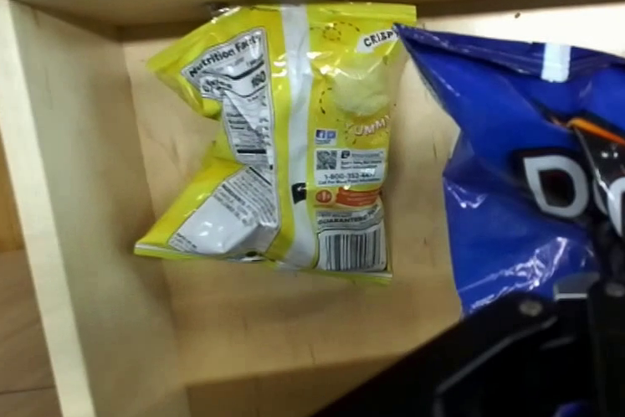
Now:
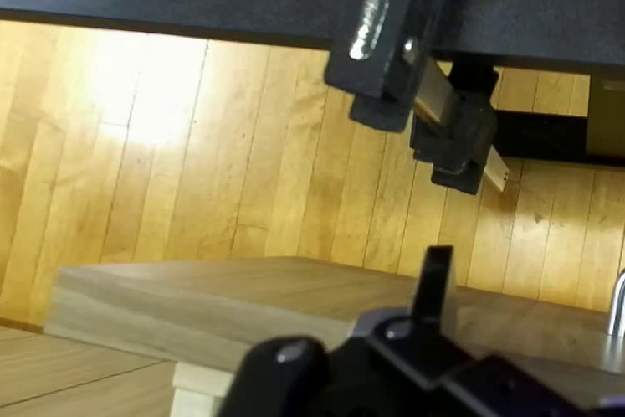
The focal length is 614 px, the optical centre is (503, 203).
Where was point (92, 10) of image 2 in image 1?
out of view
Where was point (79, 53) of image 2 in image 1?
out of view
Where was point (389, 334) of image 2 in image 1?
on the gripper
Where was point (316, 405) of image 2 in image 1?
on the gripper
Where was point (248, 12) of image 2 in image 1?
out of view
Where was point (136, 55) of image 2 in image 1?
out of view
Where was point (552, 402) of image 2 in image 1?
on the gripper
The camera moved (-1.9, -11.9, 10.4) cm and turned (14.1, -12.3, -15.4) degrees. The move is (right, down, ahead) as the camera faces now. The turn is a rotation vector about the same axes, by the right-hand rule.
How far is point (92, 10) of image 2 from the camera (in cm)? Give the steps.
Match in image 1: out of view, so can't triangulate
Depth: about 23.8 cm
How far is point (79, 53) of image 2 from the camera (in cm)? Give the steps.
Match in image 1: out of view, so can't triangulate
Depth: about 108.7 cm
